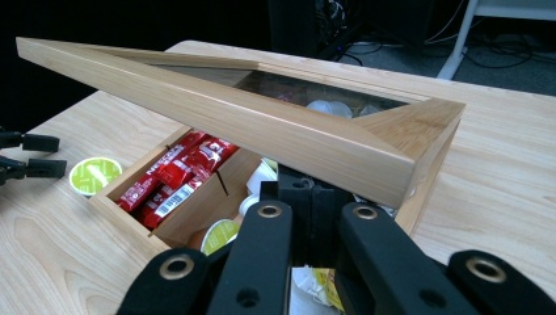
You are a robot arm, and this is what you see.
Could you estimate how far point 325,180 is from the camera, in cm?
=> 8.1 centimetres.
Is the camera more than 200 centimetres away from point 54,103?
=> No.
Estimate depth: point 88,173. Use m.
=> 0.310 metres.
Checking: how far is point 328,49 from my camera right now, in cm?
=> 165.7 centimetres.
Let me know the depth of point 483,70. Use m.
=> 1.493 metres.
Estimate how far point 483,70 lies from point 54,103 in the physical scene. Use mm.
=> 1961 millimetres.
